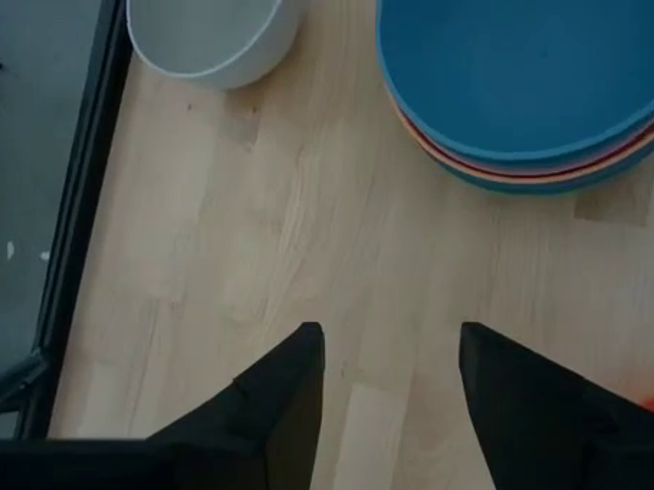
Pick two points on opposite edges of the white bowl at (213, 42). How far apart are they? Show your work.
Actual size ≈ 12.7 cm
Edges: (132, 44), (291, 44)
Size in pixels = 291 − 132 = 159 px
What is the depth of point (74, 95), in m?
1.557
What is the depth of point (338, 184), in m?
0.375
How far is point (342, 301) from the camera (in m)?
0.364
